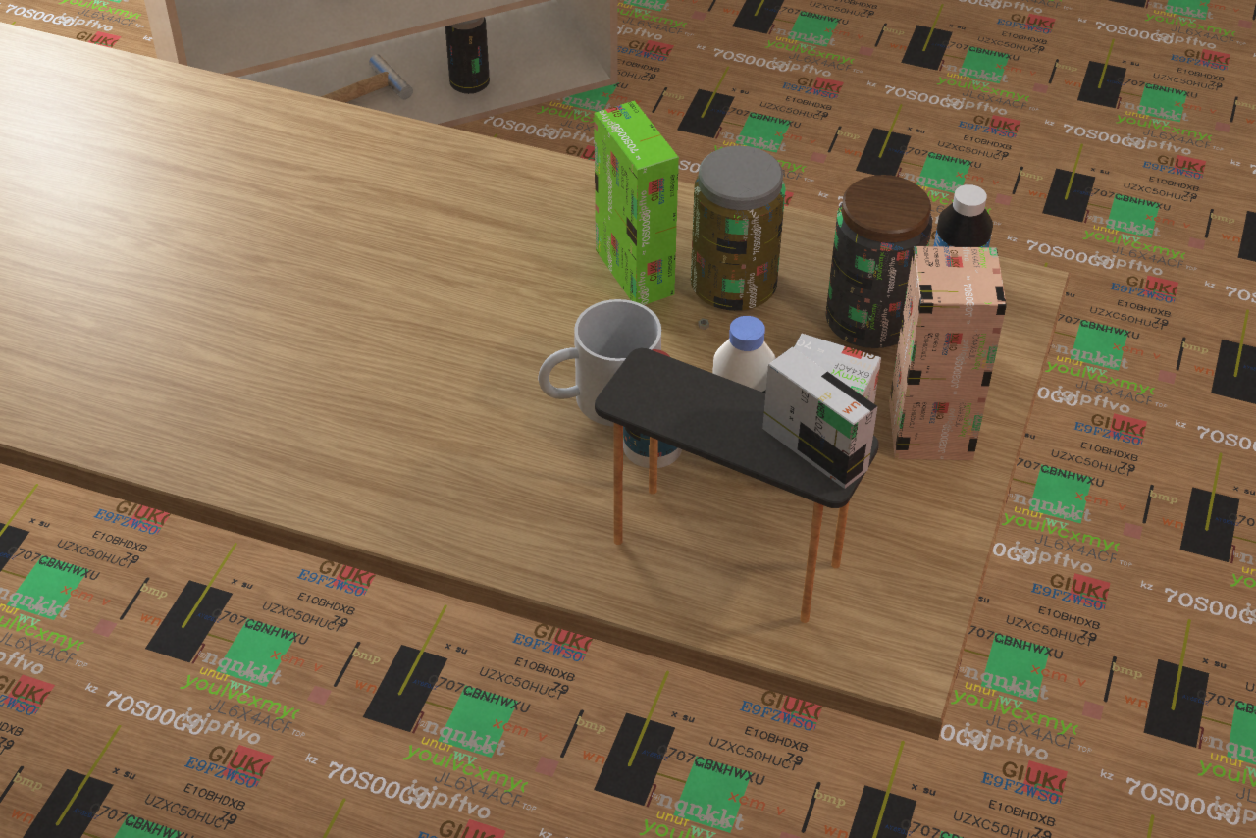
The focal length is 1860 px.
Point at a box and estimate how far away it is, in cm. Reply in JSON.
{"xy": [946, 351], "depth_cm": 156.6}
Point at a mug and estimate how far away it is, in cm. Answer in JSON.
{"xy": [604, 339], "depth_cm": 171.4}
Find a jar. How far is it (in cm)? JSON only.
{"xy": [875, 258], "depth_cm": 167.2}
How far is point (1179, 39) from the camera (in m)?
3.398
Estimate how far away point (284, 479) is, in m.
1.650
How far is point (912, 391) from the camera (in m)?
1.603
